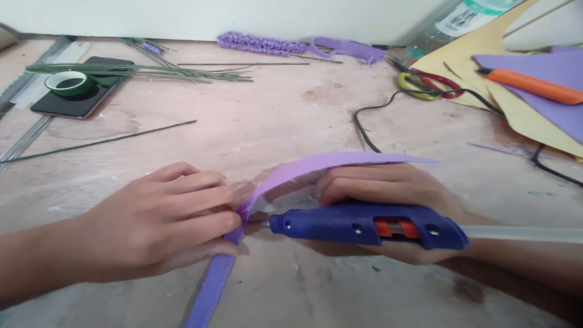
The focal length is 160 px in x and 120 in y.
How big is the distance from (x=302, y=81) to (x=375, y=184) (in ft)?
0.85

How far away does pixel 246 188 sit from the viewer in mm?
171

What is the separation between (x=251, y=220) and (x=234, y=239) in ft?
0.09

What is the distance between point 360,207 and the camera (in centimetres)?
14.1

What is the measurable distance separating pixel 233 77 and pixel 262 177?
0.748 feet

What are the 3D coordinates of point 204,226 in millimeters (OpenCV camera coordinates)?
(-51, 51, 87)

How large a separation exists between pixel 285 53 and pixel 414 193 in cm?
36.4

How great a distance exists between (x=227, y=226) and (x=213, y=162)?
0.10 metres

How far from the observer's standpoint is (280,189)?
7.30 inches

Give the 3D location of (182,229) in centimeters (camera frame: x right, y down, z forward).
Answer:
(-6.0, 5.1, 7.8)

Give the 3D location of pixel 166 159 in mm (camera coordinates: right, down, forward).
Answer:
(-141, -6, 149)

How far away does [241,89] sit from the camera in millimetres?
240

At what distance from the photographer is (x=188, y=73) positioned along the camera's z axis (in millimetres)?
206

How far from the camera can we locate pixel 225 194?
106 millimetres

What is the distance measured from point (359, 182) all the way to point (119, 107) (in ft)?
1.00

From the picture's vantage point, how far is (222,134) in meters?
0.19

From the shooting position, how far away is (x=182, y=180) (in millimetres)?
98

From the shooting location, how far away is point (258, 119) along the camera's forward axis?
0.735ft
